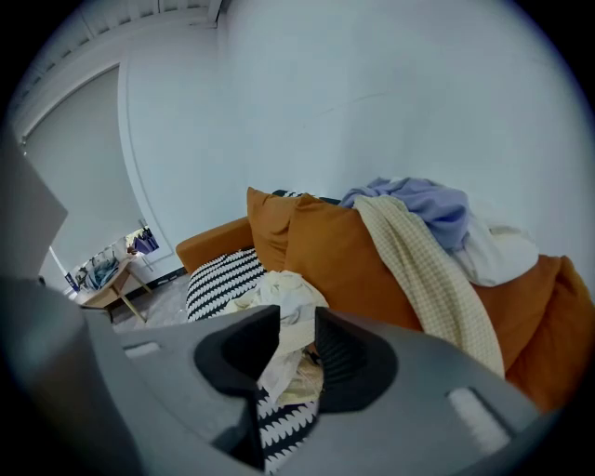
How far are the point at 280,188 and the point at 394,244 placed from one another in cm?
73.3

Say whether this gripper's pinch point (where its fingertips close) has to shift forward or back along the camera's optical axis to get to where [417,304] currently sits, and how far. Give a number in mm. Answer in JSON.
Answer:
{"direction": "forward", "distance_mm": 23}

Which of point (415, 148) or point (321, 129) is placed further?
point (321, 129)

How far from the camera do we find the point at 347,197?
328 millimetres

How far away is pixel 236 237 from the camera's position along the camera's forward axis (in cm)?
78.0

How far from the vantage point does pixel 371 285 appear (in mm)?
182

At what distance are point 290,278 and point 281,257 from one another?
19.6 centimetres

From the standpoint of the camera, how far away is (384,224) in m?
0.188

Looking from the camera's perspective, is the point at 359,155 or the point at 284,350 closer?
the point at 284,350

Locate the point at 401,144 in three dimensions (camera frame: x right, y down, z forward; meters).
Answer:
(0.236, -0.215, 0.241)

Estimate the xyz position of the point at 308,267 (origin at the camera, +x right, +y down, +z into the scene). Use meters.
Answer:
(0.021, 0.055, 0.265)

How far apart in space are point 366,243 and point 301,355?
307 mm

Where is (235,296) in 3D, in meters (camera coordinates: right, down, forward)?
(-0.241, 0.225, 0.502)

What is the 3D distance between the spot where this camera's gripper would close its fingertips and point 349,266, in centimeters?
14.1

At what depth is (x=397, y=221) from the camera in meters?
0.171

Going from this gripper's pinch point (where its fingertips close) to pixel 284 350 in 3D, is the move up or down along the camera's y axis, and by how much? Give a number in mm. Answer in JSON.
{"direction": "down", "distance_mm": 156}

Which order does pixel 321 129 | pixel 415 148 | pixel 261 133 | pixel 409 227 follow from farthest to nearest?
pixel 261 133 → pixel 321 129 → pixel 415 148 → pixel 409 227

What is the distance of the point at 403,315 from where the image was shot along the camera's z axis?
0.141m

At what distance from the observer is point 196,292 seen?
0.552 metres

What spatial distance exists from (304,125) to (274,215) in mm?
369

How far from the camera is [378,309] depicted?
16.5 cm

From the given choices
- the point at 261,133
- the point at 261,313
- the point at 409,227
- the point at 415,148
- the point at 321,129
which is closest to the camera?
the point at 261,313

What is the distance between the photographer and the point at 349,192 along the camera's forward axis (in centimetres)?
31.8

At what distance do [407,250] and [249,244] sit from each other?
2.657ft

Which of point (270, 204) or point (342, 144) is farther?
point (270, 204)

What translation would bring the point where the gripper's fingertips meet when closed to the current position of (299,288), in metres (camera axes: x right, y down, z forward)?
(0.012, 0.043, 0.154)

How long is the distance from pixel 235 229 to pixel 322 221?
626 millimetres
